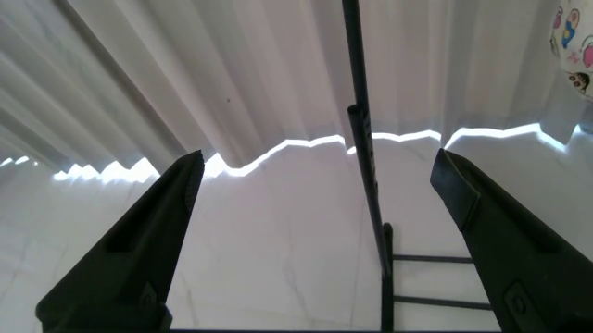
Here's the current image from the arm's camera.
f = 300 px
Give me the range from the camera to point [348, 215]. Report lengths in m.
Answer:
About 1.159 m from the camera.
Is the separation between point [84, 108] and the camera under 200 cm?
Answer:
yes
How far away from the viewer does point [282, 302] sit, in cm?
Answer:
Estimated at 102.3 cm.
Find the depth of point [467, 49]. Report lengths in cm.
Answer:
It's 92.3 cm away.
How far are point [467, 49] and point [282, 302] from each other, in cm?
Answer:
Approximately 100.8 cm.
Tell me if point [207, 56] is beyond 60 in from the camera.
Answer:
no
